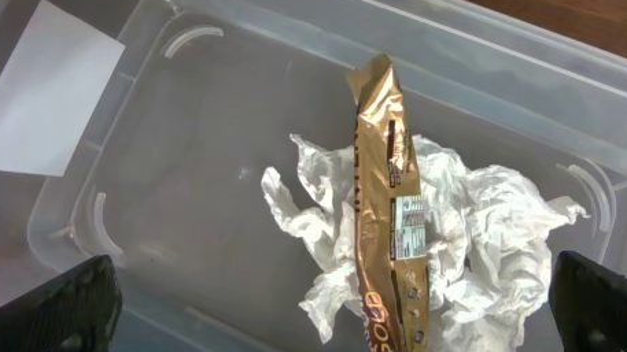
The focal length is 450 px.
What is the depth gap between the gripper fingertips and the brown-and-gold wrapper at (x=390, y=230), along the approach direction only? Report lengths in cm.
Approximately 9.5 cm.

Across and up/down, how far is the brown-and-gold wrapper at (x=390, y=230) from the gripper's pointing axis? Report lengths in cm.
Right by 2.5 cm, then down by 6.7 cm.

